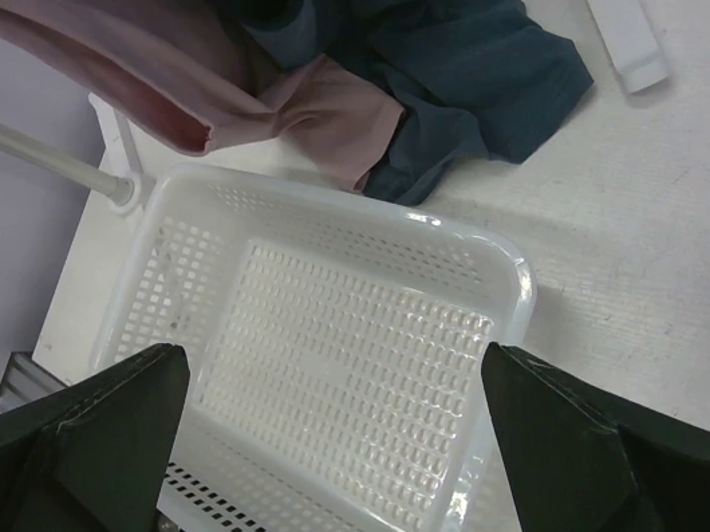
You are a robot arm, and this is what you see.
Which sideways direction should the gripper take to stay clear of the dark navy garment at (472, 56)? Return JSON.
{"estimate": "left"}
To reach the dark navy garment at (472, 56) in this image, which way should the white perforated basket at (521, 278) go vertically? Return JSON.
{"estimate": "up"}
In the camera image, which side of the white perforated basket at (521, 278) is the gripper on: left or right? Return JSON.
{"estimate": "left"}
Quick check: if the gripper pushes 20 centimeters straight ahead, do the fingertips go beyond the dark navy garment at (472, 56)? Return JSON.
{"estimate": false}
